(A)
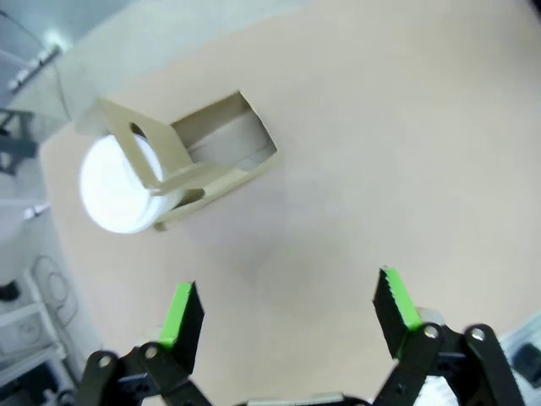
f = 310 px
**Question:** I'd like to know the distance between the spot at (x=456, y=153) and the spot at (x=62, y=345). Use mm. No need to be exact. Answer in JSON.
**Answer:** {"result_mm": 2052}

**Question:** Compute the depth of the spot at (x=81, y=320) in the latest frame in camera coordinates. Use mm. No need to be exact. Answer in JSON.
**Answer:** {"result_mm": 1413}

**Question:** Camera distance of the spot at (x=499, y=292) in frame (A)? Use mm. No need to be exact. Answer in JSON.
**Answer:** {"result_mm": 368}

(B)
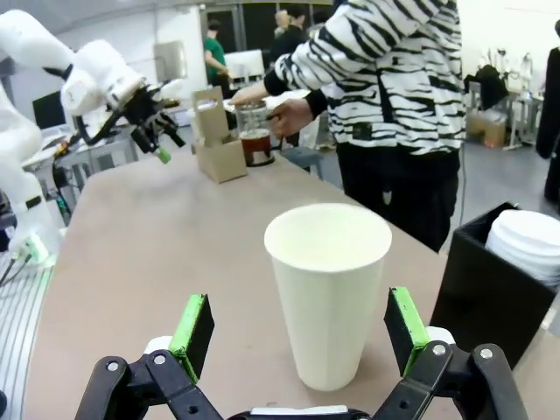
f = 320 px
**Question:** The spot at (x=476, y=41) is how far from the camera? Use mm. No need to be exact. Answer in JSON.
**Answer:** {"result_mm": 4252}

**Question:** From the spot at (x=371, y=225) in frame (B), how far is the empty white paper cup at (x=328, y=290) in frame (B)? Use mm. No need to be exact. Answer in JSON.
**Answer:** {"result_mm": 71}

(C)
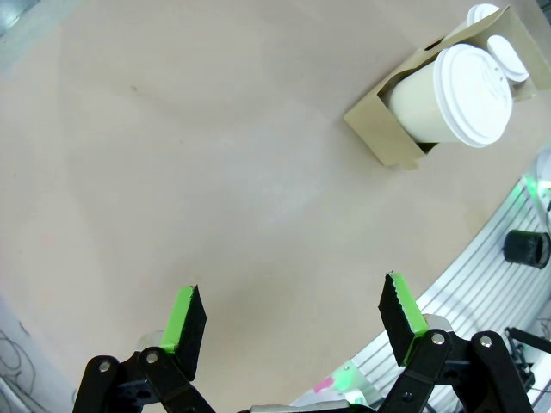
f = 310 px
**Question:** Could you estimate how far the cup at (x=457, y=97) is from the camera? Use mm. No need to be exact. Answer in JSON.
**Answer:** {"result_mm": 203}

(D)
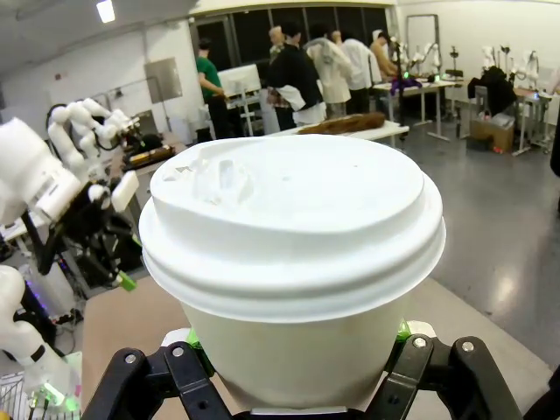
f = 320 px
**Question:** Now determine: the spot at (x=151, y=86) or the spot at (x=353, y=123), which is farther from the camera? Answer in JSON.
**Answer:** {"result": "spot at (x=151, y=86)"}

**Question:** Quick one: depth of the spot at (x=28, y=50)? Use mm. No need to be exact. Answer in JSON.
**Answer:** {"result_mm": 3390}

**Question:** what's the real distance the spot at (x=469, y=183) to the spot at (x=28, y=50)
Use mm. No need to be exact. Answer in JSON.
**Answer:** {"result_mm": 6497}

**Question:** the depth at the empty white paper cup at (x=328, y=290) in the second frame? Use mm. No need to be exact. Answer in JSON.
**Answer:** {"result_mm": 193}

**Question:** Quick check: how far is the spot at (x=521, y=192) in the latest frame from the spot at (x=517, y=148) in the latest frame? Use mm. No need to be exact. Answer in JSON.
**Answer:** {"result_mm": 1444}

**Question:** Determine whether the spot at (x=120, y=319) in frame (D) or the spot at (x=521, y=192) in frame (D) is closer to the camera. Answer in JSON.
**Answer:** {"result": "spot at (x=120, y=319) in frame (D)"}

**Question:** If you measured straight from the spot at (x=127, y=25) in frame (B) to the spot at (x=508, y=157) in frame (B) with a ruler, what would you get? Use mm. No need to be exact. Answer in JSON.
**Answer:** {"result_mm": 6545}

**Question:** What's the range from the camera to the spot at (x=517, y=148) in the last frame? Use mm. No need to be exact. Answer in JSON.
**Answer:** {"result_mm": 3555}

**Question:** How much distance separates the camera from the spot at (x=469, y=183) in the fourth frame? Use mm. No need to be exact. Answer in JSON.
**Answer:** {"result_mm": 3004}

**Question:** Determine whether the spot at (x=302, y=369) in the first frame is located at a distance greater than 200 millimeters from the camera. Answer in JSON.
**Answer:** {"result": true}

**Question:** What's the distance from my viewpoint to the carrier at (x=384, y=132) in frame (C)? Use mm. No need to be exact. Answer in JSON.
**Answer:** {"result_mm": 309}

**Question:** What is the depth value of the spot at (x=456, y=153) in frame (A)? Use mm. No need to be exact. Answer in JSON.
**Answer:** {"result_mm": 374}

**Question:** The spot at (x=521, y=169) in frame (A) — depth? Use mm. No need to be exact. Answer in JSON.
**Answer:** {"result_mm": 359}

